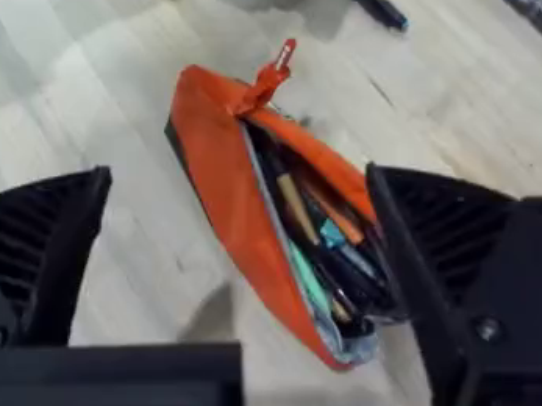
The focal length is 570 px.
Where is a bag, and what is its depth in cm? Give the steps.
Location: (263, 170)
Endpoints: (225, 77), (367, 360)
Apparent size = √((367 − 225)² + (360 − 77)²) = 317 px
True size ≈ 20.5 cm
Depth = focal length × true size / apparent size = 570 × 20.5 / 317 = 36.9 cm
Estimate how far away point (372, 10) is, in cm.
48.8
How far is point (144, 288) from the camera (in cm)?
43.1
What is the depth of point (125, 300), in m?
0.429
